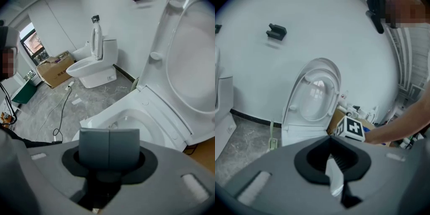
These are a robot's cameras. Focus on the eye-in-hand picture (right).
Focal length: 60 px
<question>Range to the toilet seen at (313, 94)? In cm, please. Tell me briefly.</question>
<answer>47.1 cm or so.</answer>
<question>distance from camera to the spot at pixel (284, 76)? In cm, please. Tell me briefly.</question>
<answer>Depth: 55.2 cm.</answer>
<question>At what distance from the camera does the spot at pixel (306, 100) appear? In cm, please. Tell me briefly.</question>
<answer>About 45.9 cm.</answer>
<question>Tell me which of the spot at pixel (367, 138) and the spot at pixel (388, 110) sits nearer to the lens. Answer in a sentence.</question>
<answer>The spot at pixel (367, 138) is the nearer one.</answer>
